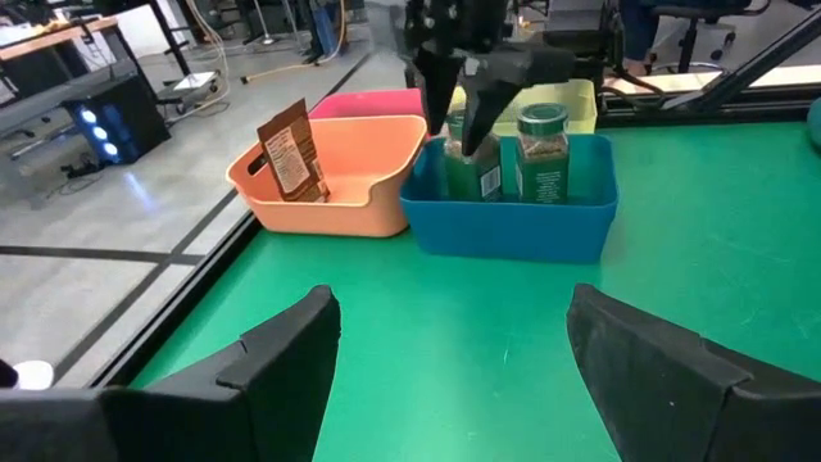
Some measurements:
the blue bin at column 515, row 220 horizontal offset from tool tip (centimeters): right by 7.7
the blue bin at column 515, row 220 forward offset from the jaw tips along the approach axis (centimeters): 24.9
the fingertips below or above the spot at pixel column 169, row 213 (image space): below
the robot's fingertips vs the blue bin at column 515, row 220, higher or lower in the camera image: lower
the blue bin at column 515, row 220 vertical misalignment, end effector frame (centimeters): down by 5.6
